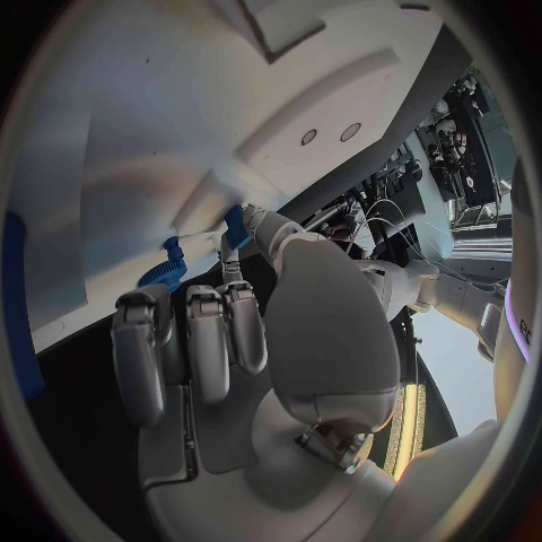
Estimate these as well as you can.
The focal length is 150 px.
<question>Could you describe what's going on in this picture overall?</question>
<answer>A close-up, round fisheye view shows a grey and white robotic hand with jointed fingers near a pale surface. Some blue plastic parts are by the fingers, and cables and equipment fill the background on the right.</answer>
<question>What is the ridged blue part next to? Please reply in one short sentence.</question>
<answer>It is next to the robotic hand's grey fingers.</answer>
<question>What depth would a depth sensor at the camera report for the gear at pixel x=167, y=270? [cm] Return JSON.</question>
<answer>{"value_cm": 14.3}</answer>
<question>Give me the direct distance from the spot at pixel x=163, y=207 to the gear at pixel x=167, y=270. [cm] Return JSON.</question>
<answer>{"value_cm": 8.3}</answer>
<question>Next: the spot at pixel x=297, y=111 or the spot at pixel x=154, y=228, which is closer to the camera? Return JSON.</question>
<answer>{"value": "spot at pixel x=297, y=111"}</answer>
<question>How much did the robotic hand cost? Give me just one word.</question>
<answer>Unknown</answer>
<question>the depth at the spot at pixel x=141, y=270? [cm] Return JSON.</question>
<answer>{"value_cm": 12.4}</answer>
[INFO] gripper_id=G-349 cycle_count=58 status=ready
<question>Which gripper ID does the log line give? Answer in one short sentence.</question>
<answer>The gripper ID is G-349.</answer>
